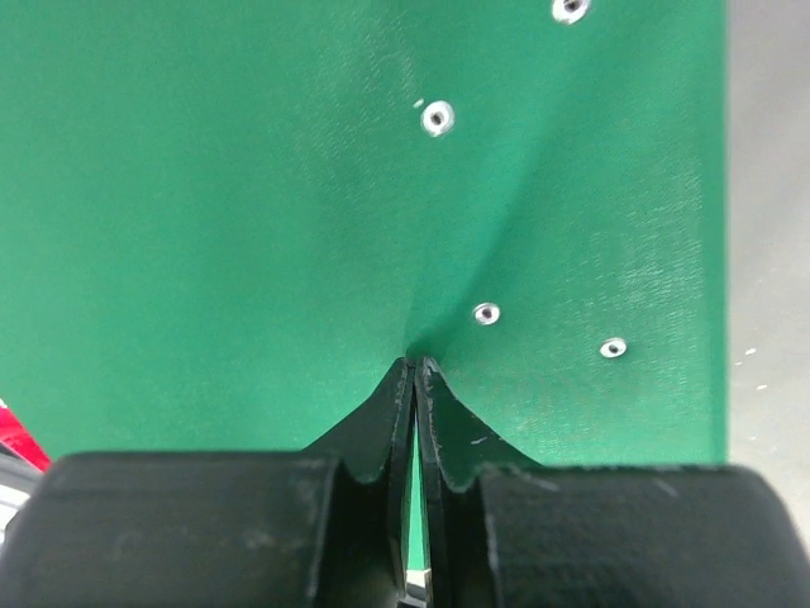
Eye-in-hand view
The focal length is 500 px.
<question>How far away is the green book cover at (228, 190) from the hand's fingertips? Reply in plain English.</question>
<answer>I estimate 0.074 m.</answer>
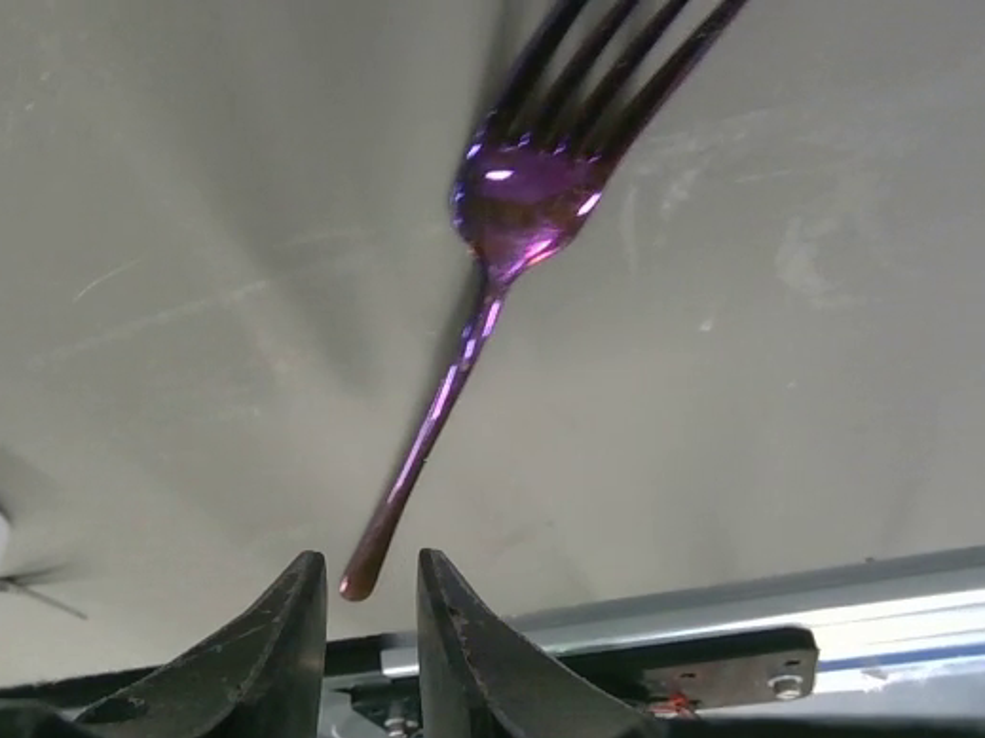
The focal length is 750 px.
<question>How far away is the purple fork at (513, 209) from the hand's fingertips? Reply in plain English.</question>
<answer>I estimate 0.071 m.</answer>
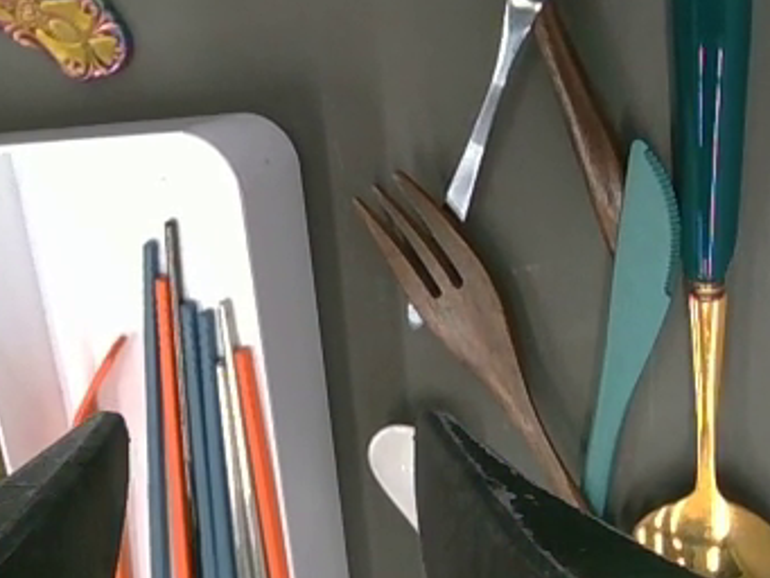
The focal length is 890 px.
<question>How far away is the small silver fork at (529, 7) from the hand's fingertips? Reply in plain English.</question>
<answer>I estimate 0.118 m.</answer>
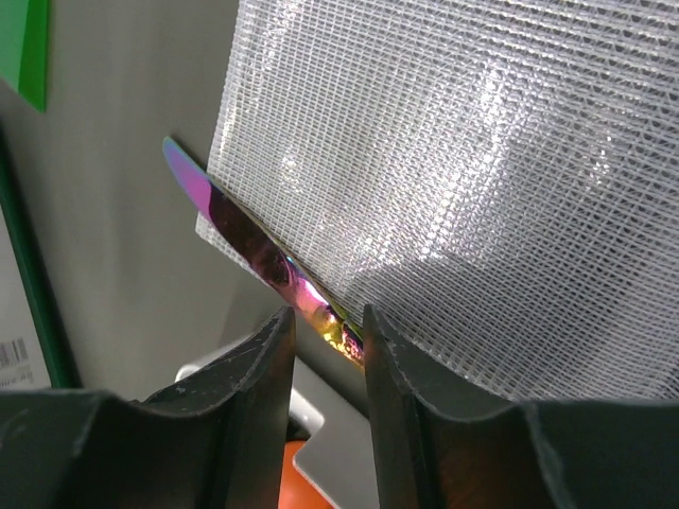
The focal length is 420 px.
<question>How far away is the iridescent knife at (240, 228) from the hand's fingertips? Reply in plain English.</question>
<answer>I estimate 0.056 m.</answer>
